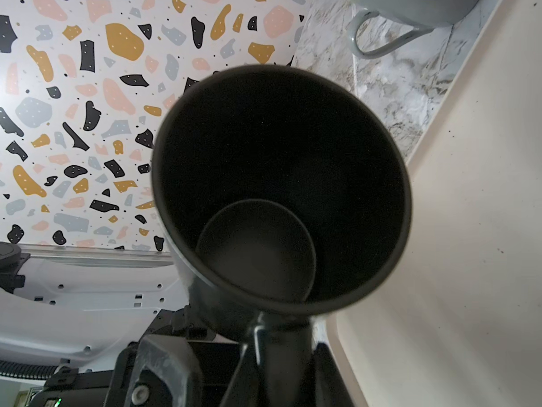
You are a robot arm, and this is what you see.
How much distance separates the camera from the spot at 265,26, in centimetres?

It's roughly 59.4 centimetres from the lens.

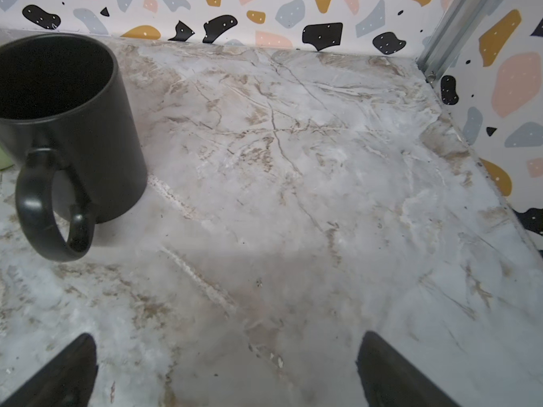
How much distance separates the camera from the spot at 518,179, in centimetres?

It's roughly 34.1 centimetres from the lens.

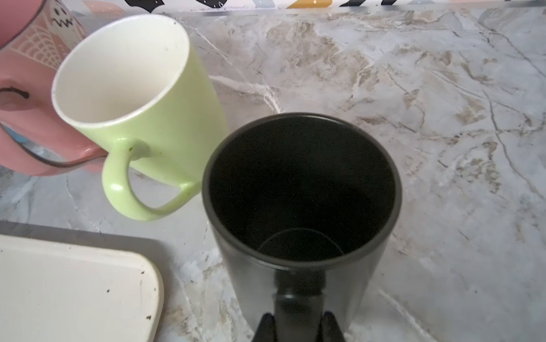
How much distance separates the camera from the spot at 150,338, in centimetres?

It's roughly 18.4 centimetres from the lens.

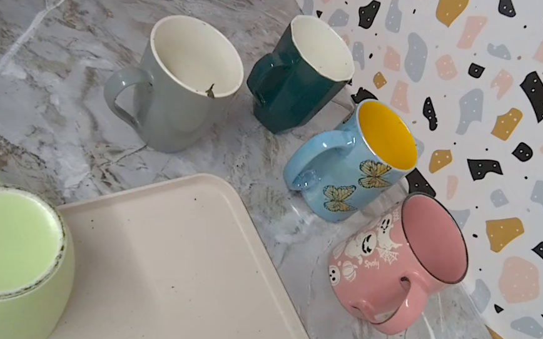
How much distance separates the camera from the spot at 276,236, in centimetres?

It's roughly 43.9 centimetres from the lens.

